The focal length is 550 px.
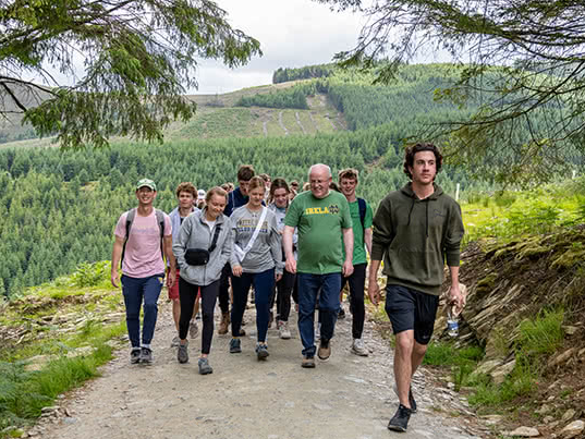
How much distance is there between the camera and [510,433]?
4423 mm

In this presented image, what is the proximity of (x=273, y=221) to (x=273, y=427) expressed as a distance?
9.27 ft

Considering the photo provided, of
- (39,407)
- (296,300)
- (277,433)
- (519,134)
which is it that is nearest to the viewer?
(277,433)

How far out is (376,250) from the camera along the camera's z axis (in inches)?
181

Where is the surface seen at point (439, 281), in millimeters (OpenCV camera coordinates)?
(1196, 504, 4411)

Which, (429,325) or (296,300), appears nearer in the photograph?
(429,325)

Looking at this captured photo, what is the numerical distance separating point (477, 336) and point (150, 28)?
23.3 feet

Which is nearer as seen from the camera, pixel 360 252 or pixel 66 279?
pixel 360 252

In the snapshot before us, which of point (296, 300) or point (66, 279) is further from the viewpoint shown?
point (66, 279)

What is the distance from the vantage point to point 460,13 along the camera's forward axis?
5494mm

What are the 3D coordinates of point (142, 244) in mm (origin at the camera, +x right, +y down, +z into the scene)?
(-1734, 290, 6533)

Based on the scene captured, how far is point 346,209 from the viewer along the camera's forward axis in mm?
6031

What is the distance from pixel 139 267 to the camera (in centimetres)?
651

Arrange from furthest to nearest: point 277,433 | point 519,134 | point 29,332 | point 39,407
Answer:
point 29,332
point 519,134
point 39,407
point 277,433

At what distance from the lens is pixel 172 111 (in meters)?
9.74

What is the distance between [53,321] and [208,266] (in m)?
7.32

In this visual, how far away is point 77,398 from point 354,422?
9.61 feet

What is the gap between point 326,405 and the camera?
16.0 feet

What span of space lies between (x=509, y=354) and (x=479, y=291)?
194 centimetres

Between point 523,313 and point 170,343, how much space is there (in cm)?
482

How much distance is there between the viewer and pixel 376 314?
9821mm

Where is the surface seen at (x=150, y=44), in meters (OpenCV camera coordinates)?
(-2.36, -2.94, 9.39)

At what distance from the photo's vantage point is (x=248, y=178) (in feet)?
24.6
